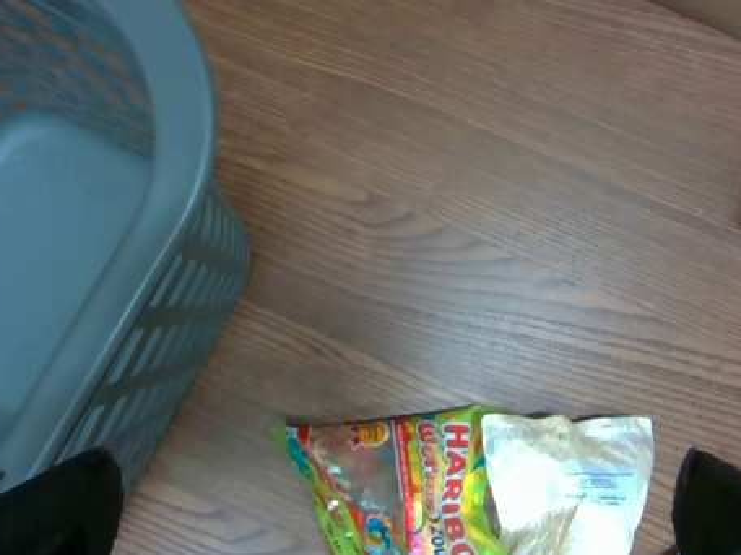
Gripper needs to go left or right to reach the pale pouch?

Right.

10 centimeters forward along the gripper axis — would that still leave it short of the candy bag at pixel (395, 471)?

Yes.

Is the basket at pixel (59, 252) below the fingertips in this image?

No.

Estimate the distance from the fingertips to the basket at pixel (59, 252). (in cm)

Around 43.1 centimeters.

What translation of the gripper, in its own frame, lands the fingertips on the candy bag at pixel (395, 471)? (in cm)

Right by 0.2 centimeters, down by 21.6 centimeters and forward by 22.1 centimeters.

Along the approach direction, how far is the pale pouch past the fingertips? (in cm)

Around 21.7 centimeters.

